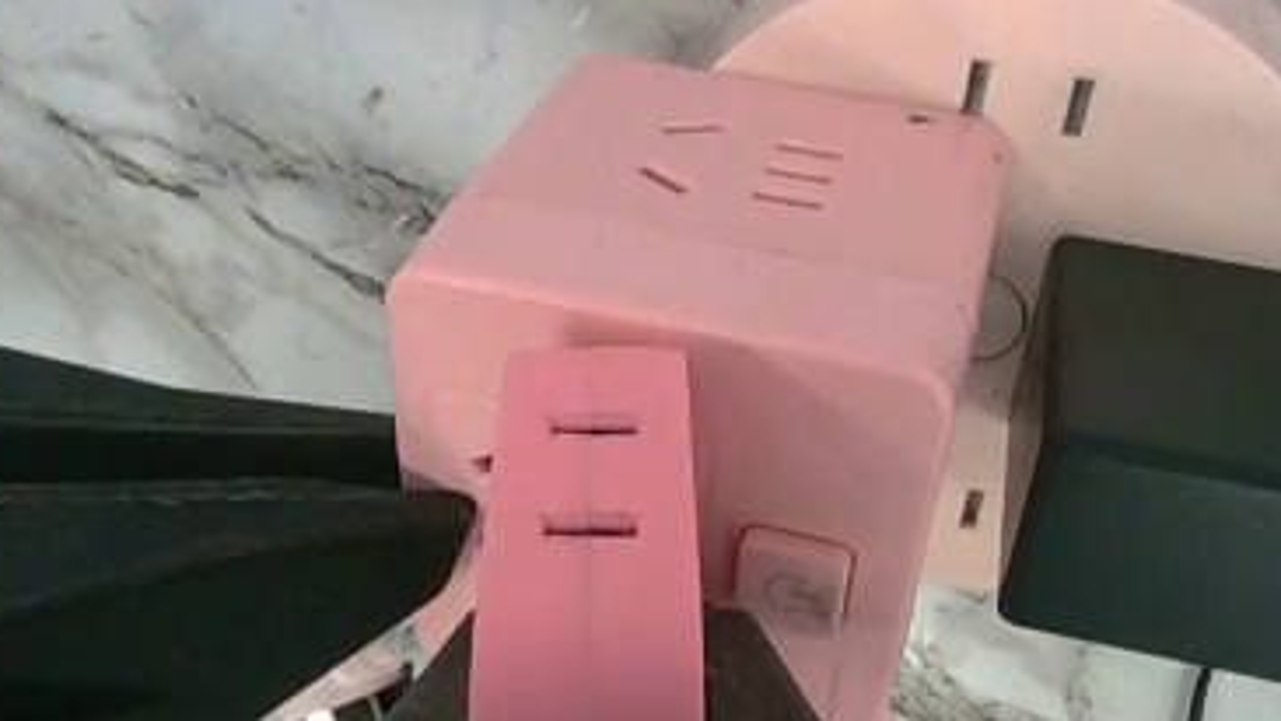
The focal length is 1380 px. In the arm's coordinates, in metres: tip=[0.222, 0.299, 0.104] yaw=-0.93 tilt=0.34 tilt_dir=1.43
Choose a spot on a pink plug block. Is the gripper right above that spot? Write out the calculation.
Pink plug block: at (586, 715)
Going straight down, the gripper lands at: (791, 236)
Error right in the picture ≈ 0.007 m, after correcting for the viewing angle (in raw pixels, the point is left of the landing spot)
Error up in the picture ≈ 0.026 m, after correcting for the viewing angle (in raw pixels, the point is below the landing spot)
Picture right, in the arm's axes = (cos(yaw), sin(yaw)) = (cos(-0.93), sin(-0.93)) = (0.598, -0.802)
Picture up, in the arm's axes = (-sin(yaw), cos(yaw)) = (0.802, 0.598)
Move = error right × picture right + error up × picture up = 0.007 × (0.598, -0.802) + 0.026 × (0.802, 0.598) = (0.025, 0.010) m
Target = tip + move = (0.222, 0.299) + (0.025, 0.010) = (0.247, 0.309) m
Length of the move = √(0.025² + 0.010²) = 0.027 m
Lined up (within 0.02 m)? 0.027 ≥ 0.02, so no
